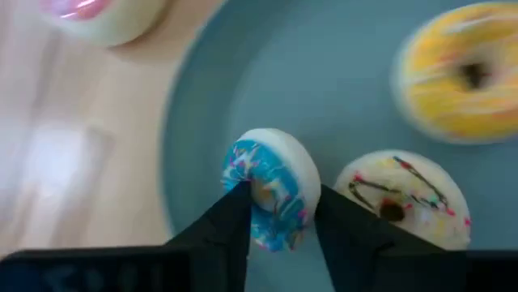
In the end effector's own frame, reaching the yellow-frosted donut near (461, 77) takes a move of 6.2 cm right, 4.7 cm up and 0.0 cm forward.
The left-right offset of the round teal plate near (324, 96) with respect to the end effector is 2.0 cm right.
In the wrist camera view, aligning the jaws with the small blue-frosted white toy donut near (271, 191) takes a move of 0.7 cm left and 1.2 cm up.
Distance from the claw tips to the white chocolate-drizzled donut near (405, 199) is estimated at 4.4 cm.
